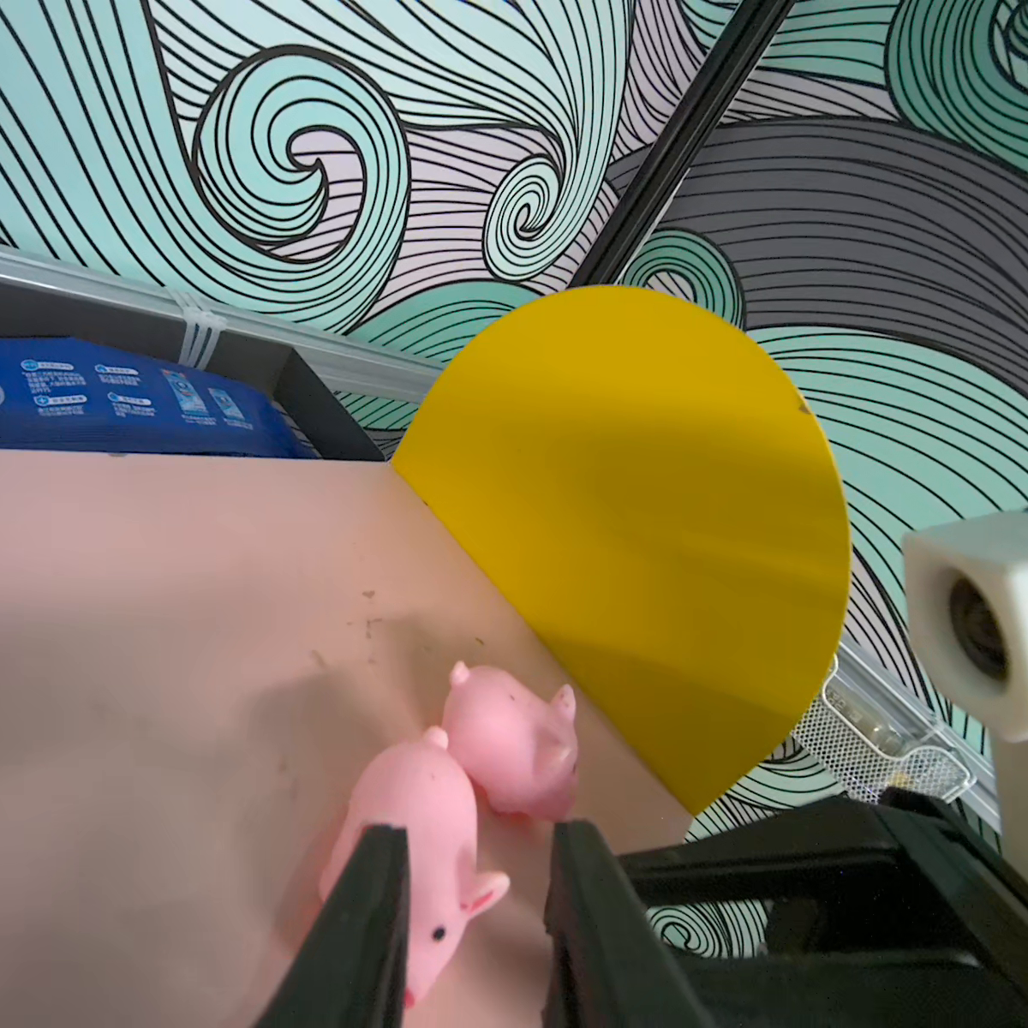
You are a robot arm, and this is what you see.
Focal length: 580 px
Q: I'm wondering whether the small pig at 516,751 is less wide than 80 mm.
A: yes
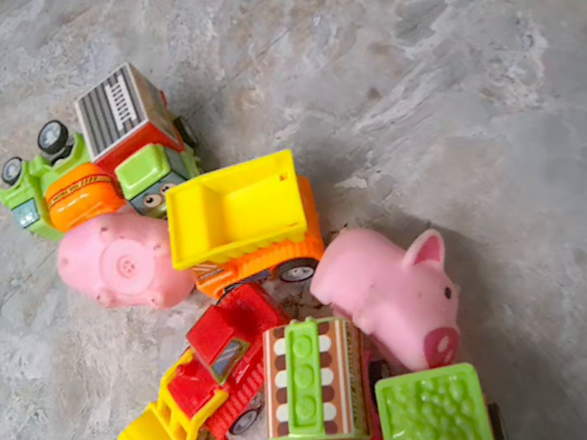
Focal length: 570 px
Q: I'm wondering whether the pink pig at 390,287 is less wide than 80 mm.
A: yes
